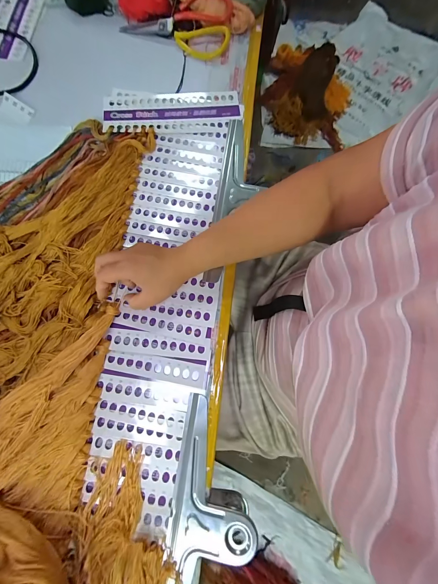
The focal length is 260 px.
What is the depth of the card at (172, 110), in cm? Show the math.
Edge pixels: (103, 110), (243, 110)
Real size ≈ 25.1 cm
Apparent size = 243 - 103 = 140 px
Depth = focal length × real size / apparent size = 260 × 25.1 / 140 = 46.6 cm
